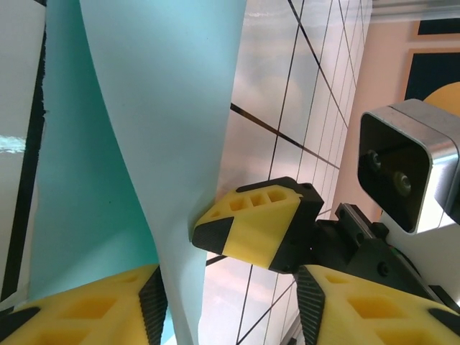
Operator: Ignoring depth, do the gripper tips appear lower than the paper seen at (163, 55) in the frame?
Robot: Yes.
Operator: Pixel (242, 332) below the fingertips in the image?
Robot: Yes.
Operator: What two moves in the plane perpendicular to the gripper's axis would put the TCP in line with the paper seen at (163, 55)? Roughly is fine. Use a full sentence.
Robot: Aligning the claw with the paper seen at (163, 55) in the end effector's frame takes 3 cm to the left and 6 cm up.
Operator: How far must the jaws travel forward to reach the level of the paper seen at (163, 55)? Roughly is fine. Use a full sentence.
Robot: Ignoring sideways offset, the paper seen at (163, 55) is ahead of the fingertips along the gripper's axis by 6 cm.
